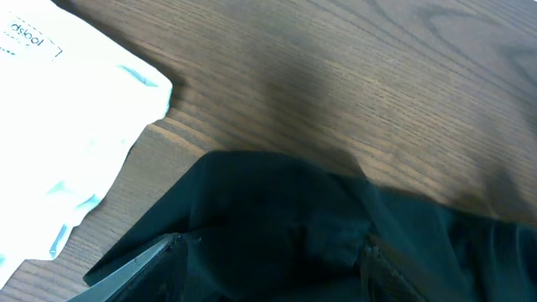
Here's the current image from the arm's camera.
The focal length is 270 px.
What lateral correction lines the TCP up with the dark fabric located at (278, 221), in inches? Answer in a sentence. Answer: The left/right displacement of the dark fabric located at (278, 221) relative to the tool tip is 0.3 in right.
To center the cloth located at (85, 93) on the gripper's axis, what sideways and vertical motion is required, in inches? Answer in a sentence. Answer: To line the gripper up with the cloth located at (85, 93) in its own frame, it should move 5.2 in left and 0.9 in up.
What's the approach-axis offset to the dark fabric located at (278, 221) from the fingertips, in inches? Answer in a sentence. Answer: Ignoring sideways offset, the dark fabric located at (278, 221) is ahead of the fingertips along the tool axis by 4.0 in.
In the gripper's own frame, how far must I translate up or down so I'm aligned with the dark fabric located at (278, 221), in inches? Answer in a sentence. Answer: For the arm to point straight at the dark fabric located at (278, 221), its up/down shift in the gripper's frame is 2.9 in down.
